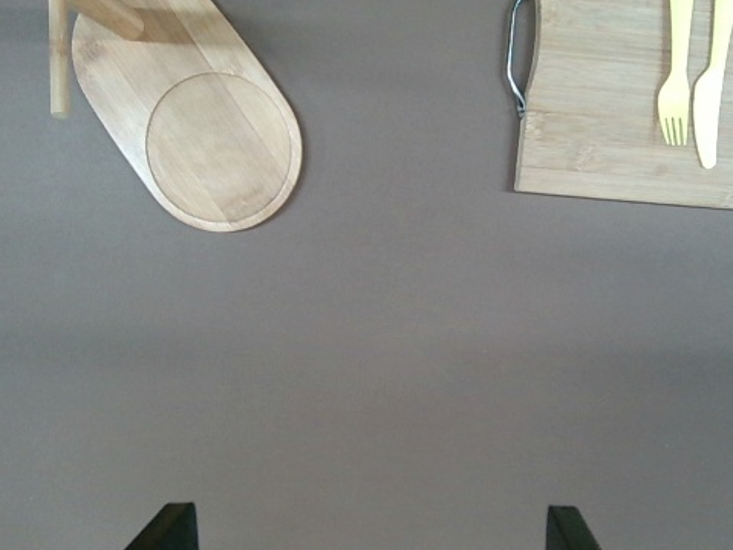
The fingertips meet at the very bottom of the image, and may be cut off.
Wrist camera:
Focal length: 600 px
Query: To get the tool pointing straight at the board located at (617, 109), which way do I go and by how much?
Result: Right by 182 mm, then up by 202 mm.
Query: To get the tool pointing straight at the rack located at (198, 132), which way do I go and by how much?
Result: Left by 164 mm, then up by 183 mm.
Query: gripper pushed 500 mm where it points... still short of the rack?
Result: No.
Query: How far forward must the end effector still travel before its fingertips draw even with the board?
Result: 344 mm.
